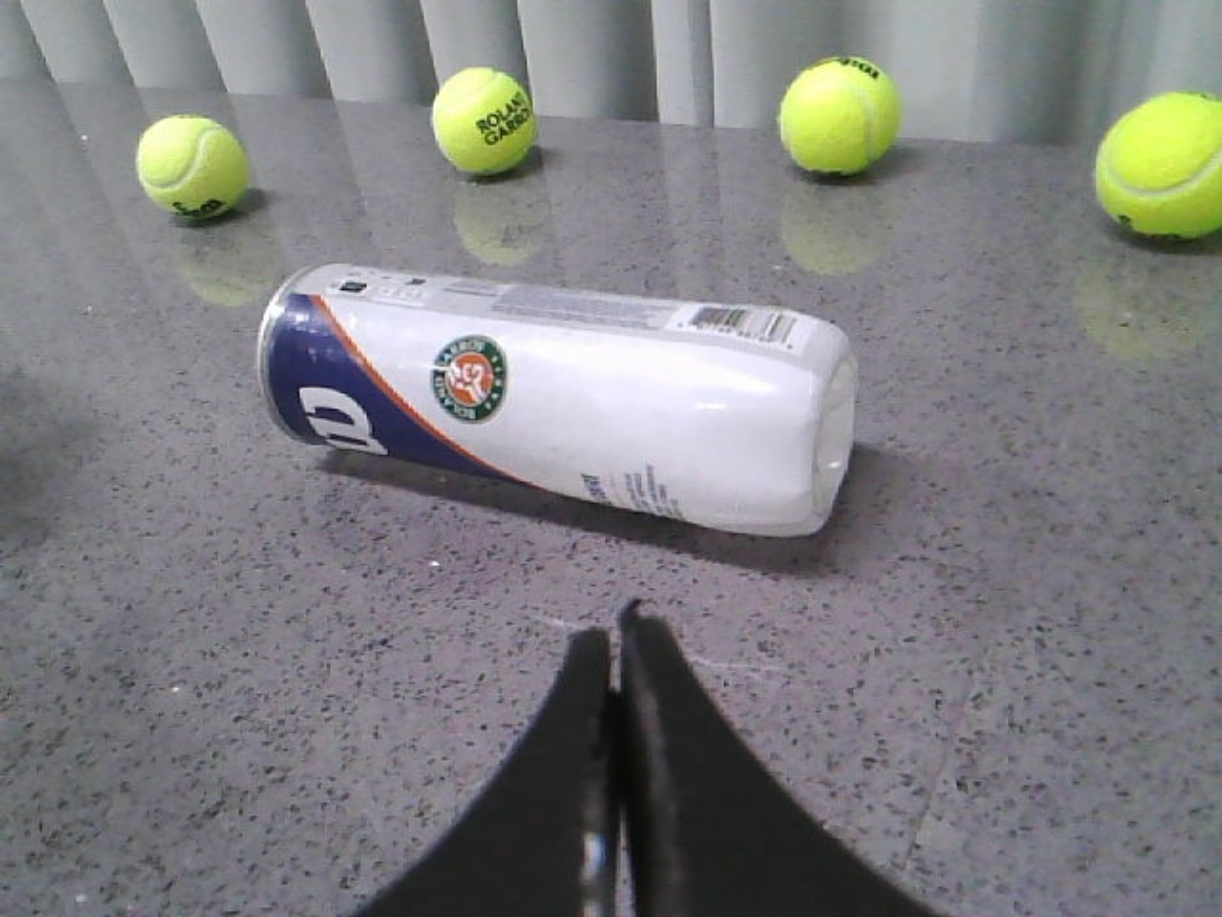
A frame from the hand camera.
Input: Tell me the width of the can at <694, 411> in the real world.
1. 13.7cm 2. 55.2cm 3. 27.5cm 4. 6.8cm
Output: 4
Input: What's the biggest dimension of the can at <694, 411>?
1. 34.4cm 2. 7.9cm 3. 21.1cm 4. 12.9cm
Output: 3
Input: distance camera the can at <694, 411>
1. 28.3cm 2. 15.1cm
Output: 1
